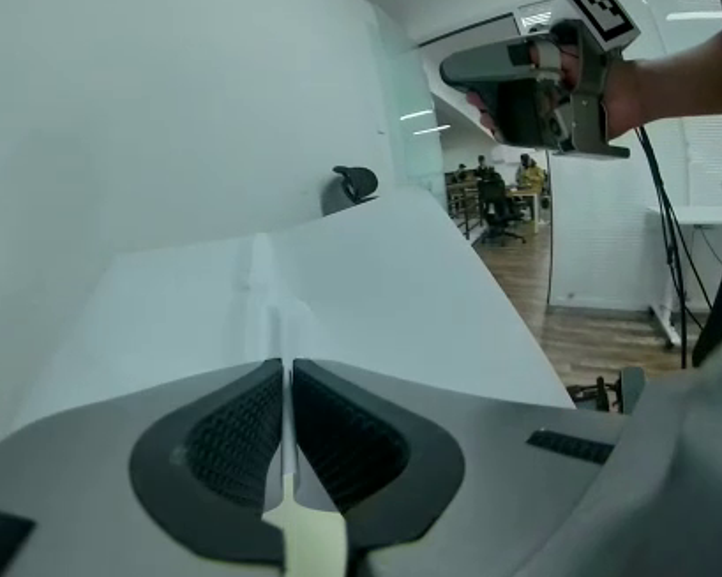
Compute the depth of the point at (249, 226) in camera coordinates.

35.2 inches

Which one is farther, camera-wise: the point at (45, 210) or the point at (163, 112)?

The point at (163, 112)

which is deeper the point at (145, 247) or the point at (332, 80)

The point at (332, 80)

